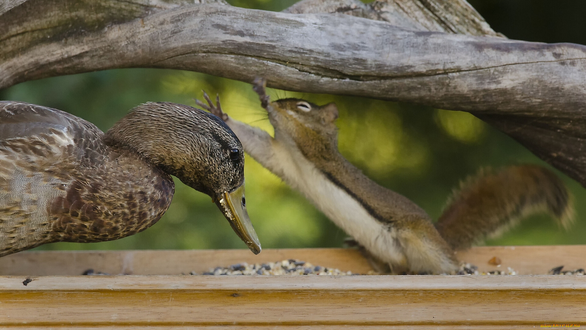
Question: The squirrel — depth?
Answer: 47.0 centimeters

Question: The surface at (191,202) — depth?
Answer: 59.7 centimeters

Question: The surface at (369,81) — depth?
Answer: 42.1 centimeters

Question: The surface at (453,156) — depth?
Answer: 59.9 centimeters

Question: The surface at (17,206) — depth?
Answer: 32.2 centimeters

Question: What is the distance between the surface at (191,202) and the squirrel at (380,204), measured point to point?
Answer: 19.9 centimeters

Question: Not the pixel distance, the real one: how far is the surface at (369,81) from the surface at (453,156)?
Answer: 20.8 centimeters

